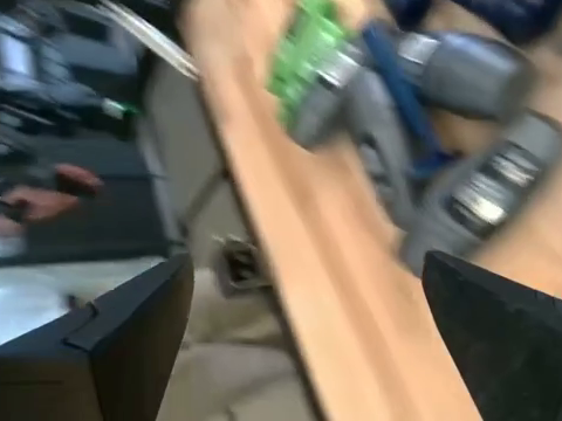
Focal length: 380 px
[INFO] viewer distance to the green packet at <303, 53> (centimetres): 34
[INFO] distance between pixel <280, 374> and the green packet at <303, 53> (centimetres): 31
[INFO] pixel <239, 206> observed depth (centimetres): 45
